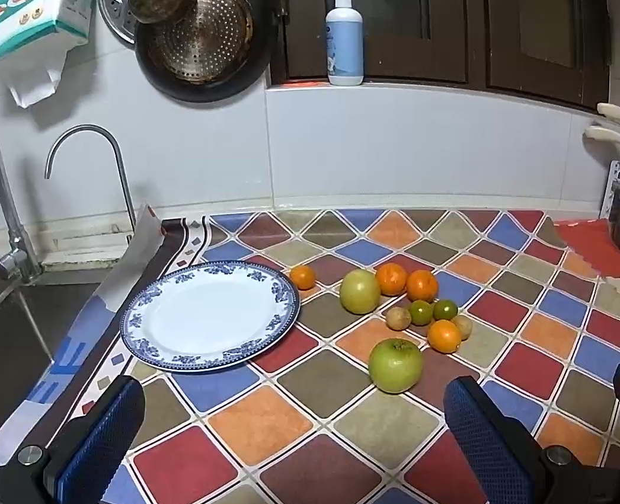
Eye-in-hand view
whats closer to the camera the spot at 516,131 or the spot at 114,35 spot at 114,35
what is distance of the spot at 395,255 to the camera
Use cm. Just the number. 55.4
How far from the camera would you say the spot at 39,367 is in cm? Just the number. 36.7
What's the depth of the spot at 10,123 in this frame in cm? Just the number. 52.1
